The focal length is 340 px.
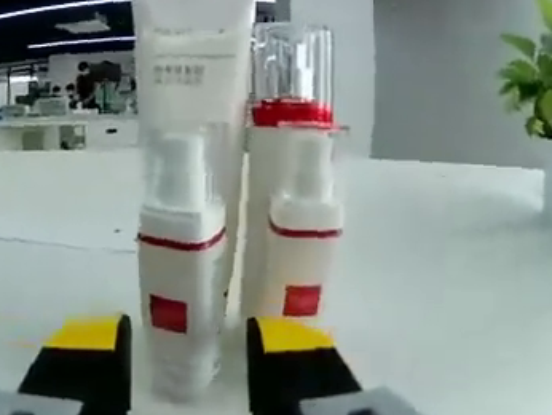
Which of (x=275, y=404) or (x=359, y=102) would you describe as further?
(x=359, y=102)

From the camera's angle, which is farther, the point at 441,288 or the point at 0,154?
the point at 0,154

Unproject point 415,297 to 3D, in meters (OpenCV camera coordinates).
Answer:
(0.111, 0.070, 0.239)

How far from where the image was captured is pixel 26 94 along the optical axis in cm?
356.0

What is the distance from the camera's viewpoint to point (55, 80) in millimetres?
3724

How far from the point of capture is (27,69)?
348.2 centimetres

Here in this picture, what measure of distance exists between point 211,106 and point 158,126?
2.5cm

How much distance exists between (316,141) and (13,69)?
526.1 centimetres

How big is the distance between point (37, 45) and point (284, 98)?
512.3 centimetres

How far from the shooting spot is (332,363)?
8.7cm

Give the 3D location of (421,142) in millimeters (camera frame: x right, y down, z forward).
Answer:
(1332, -525, 2772)

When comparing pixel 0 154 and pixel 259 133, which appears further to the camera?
pixel 0 154

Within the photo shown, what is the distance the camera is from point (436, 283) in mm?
260

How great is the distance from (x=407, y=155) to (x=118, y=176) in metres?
2.941

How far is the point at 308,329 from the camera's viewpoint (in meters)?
0.104

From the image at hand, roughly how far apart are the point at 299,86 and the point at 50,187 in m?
0.444

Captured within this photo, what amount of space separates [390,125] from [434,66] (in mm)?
868

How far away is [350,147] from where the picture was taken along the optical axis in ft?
8.581

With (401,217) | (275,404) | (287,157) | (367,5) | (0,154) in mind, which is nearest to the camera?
(275,404)

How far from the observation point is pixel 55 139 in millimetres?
2606

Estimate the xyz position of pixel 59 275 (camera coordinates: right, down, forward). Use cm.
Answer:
(-15.9, 5.6, 21.2)

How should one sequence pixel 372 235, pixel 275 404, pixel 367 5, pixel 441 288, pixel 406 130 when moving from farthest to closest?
pixel 406 130, pixel 367 5, pixel 372 235, pixel 441 288, pixel 275 404

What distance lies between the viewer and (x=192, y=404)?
5.18 inches
